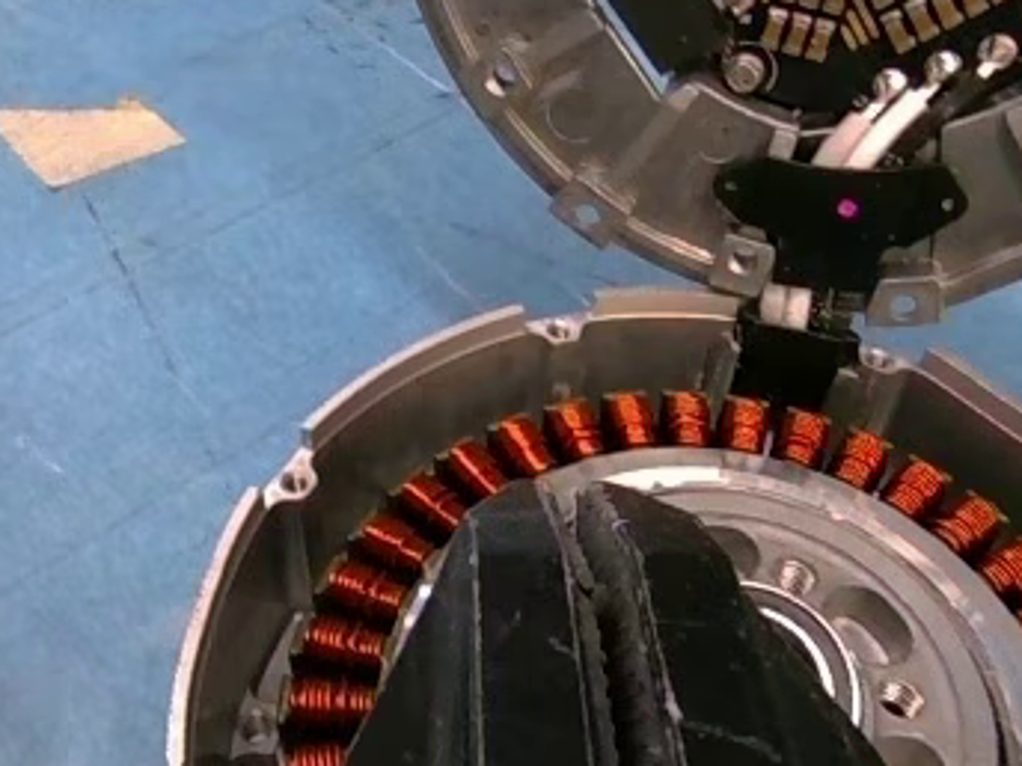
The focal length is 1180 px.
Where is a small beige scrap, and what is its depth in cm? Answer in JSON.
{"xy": [69, 149], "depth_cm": 20.0}
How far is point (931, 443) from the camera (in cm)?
12.5
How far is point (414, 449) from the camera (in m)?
0.13
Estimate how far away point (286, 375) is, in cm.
16.2
